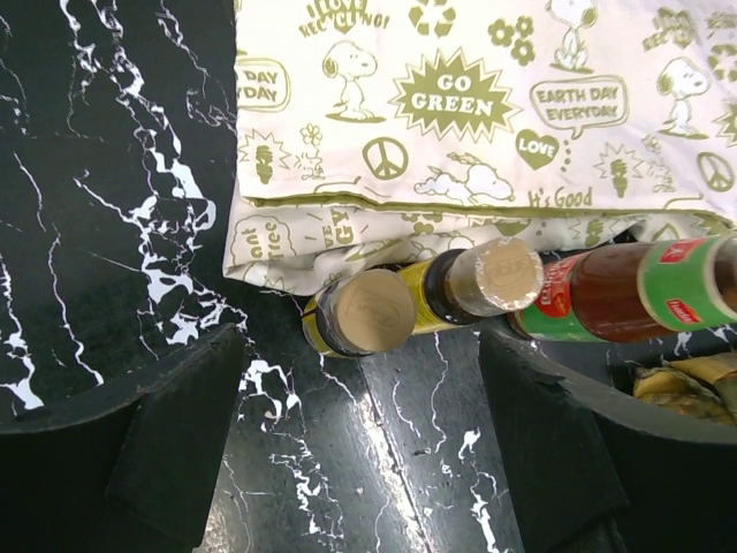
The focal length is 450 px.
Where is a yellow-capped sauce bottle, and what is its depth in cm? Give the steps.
Position in the image: (362, 316)
Opposite edges: (345, 280), (372, 353)
Size in the image = sqrt((372 - 345)^2 + (353 - 280)^2) = 78 px
Real size: about 2.7 cm
Depth = focal length * real size / size in the image = 450 * 2.7 / 78 = 15.6 cm
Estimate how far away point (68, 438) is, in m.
0.061
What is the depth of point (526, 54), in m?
0.293
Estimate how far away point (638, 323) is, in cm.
21.1
